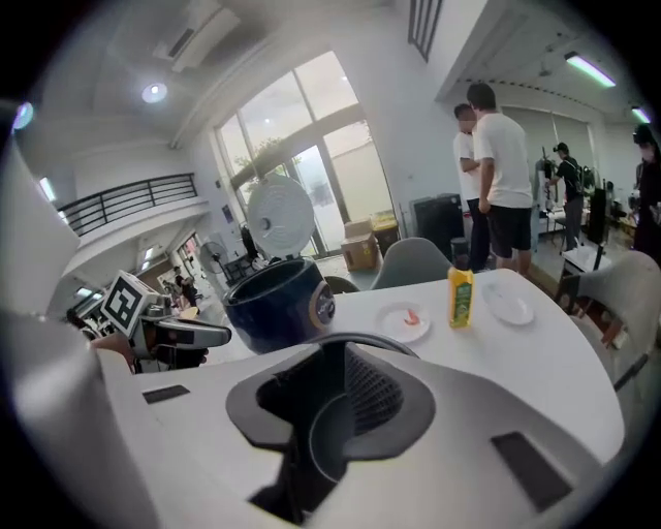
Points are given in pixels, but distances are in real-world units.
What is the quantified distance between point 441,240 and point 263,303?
8.319 feet

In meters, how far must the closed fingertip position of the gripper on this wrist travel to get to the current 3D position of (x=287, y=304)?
0.222

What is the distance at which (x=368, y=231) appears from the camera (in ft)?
9.751

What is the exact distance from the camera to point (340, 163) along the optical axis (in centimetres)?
308.1

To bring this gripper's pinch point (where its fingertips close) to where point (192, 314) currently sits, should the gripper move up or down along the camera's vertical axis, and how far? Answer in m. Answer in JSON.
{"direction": "down", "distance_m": 0.390}

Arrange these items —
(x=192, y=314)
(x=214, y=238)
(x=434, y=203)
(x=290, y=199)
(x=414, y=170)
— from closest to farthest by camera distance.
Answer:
(x=290, y=199) → (x=192, y=314) → (x=434, y=203) → (x=414, y=170) → (x=214, y=238)

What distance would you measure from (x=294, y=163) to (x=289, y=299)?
408.7 centimetres

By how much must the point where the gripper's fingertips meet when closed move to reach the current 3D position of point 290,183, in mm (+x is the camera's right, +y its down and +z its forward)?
(-123, -327, 344)

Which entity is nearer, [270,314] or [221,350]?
[270,314]

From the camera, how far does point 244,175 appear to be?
3.804 metres

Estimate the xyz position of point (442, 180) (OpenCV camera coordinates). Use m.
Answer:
(2.140, -1.743, 2.426)

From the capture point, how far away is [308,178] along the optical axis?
3.423m

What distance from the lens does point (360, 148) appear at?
2812 mm

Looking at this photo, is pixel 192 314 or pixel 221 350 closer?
pixel 221 350

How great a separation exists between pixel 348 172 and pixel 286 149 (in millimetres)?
1667

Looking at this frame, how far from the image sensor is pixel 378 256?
3094 mm

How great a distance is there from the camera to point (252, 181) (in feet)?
12.669

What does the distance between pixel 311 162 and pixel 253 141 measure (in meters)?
1.963

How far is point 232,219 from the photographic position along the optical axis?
426.9cm

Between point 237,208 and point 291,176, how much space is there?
2.084 m

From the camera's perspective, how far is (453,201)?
5.787 feet

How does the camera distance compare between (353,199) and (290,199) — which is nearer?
(290,199)

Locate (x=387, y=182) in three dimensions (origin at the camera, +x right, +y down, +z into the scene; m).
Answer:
(1.118, -1.760, 2.809)

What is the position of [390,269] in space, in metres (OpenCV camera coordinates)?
(0.357, -0.006, 0.918)

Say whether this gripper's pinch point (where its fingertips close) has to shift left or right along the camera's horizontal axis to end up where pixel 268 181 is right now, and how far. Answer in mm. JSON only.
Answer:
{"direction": "left", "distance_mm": 204}

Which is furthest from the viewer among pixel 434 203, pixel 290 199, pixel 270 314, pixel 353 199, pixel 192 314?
pixel 353 199

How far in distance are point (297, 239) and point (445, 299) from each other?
539mm
